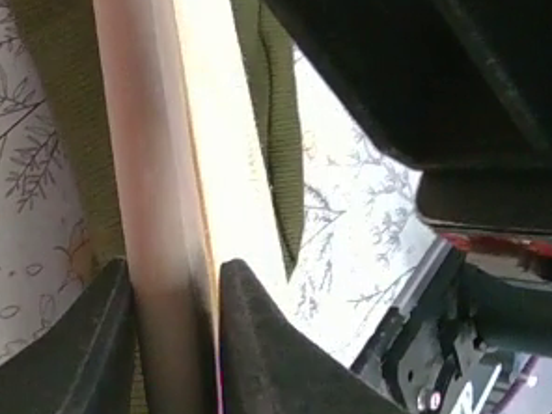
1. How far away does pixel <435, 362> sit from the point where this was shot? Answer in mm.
457 millimeters
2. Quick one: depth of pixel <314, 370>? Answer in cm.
9.3 centimeters
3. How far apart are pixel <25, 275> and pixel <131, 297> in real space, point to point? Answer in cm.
13.6 centimeters
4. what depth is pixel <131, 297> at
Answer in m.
0.125 meters
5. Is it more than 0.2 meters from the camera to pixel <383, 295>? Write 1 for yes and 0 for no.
1
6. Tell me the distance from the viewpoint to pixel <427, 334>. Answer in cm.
44.7 centimeters
